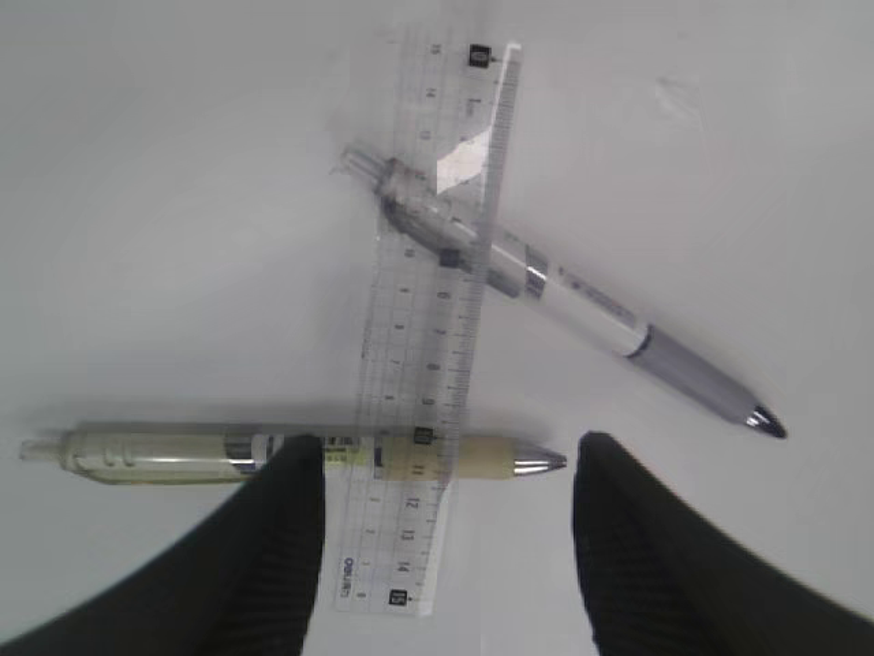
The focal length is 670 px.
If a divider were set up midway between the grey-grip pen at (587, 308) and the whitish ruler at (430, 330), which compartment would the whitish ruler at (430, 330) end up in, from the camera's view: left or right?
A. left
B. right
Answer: A. left
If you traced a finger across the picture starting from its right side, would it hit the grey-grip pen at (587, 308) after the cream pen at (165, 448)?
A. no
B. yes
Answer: A. no
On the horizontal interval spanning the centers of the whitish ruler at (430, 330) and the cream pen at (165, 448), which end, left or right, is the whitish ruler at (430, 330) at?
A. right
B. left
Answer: A. right
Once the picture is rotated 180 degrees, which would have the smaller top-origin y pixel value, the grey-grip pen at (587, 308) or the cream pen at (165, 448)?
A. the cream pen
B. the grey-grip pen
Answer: A. the cream pen
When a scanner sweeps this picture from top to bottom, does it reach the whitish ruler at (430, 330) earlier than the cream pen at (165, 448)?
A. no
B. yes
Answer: B. yes
